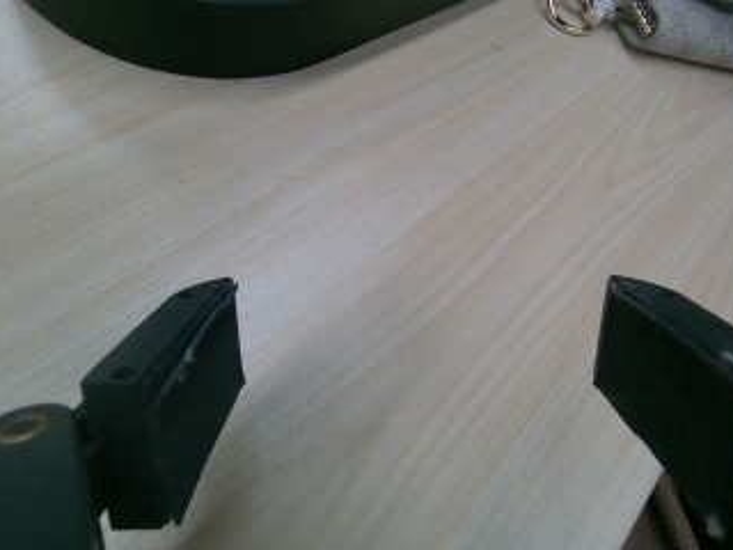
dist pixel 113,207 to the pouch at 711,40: 28.7 cm
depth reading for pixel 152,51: 16.5 cm
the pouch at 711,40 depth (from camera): 24.8 cm
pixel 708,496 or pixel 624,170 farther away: pixel 624,170
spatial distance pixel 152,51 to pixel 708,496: 18.7 cm
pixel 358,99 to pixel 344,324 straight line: 9.2 cm
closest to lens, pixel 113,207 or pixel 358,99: pixel 113,207
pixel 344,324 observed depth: 14.6 cm
